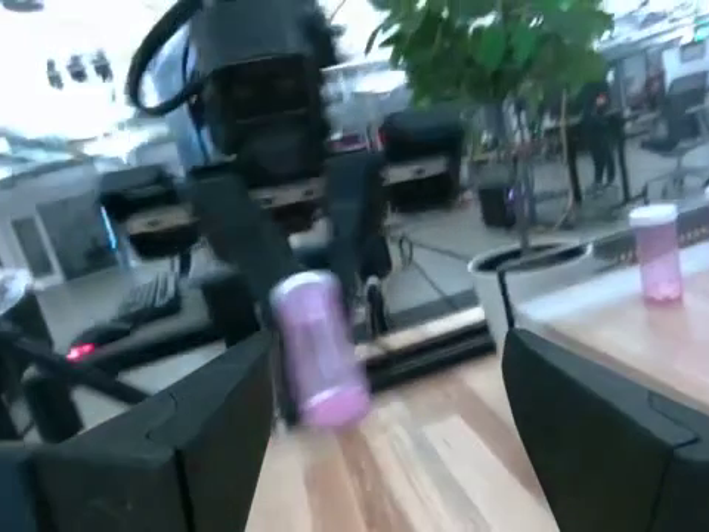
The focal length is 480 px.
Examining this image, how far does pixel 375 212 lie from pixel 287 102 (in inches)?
2.81

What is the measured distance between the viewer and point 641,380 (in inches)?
9.96

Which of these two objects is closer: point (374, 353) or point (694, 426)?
point (694, 426)

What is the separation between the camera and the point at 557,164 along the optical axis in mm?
4206

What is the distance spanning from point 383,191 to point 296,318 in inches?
3.39

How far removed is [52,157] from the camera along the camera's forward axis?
405.0 cm

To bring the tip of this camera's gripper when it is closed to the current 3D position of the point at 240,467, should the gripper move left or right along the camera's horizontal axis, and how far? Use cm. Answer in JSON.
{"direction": "left", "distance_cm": 2.8}

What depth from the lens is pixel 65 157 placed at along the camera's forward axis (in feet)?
13.37

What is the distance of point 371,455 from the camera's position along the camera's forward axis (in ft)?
1.61

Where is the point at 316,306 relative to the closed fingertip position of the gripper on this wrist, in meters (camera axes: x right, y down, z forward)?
(-0.025, -0.002, 0.091)

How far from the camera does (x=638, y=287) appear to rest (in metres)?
0.36

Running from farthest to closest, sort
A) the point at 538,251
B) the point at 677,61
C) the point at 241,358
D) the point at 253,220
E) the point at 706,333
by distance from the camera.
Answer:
the point at 677,61
the point at 538,251
the point at 706,333
the point at 253,220
the point at 241,358

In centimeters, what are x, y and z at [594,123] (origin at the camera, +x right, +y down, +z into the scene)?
(202.8, -120.6, 404.6)

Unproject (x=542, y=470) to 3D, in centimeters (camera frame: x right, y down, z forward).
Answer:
(3.5, 3.8, 8.9)

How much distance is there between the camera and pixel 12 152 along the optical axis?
3984mm

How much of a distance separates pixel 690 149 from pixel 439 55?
453.5 cm

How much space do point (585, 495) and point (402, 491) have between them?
387 millimetres

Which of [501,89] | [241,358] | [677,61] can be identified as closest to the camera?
[241,358]

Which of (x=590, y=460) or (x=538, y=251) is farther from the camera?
(x=538, y=251)

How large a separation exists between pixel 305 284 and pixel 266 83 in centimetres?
10.0

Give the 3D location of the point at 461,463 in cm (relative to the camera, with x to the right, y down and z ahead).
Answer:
(9.9, 18.3, 44.3)

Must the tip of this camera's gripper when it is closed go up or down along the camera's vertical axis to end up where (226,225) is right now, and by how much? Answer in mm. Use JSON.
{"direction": "up", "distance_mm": 38}

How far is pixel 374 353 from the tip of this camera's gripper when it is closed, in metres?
0.60

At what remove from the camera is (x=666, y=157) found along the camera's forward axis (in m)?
4.04

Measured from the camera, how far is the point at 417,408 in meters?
0.56

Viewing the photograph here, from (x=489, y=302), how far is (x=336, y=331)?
1.208ft

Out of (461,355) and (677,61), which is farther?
(677,61)
